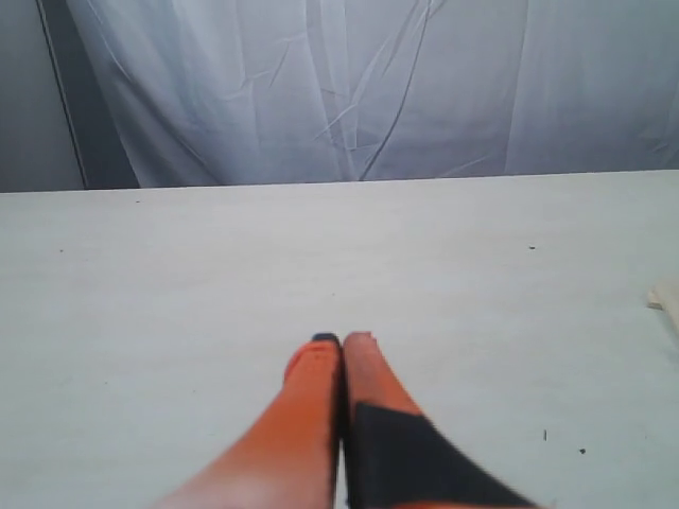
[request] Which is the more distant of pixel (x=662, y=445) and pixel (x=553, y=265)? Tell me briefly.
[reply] Comparing pixel (x=553, y=265) and pixel (x=662, y=445), the more distant object is pixel (x=553, y=265).
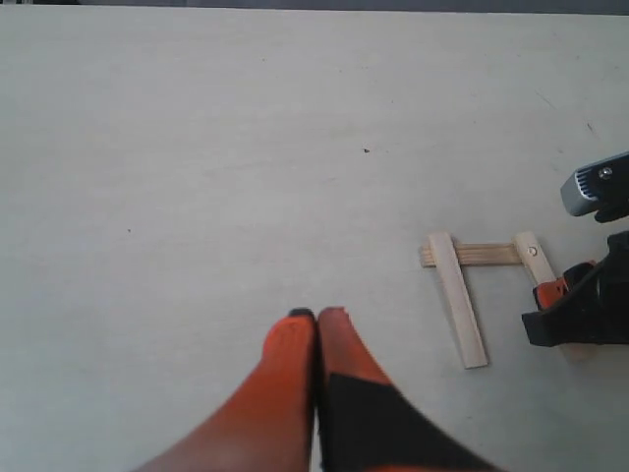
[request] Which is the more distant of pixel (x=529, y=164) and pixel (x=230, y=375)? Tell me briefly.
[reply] Comparing pixel (x=230, y=375) and pixel (x=529, y=164), the more distant object is pixel (x=529, y=164).
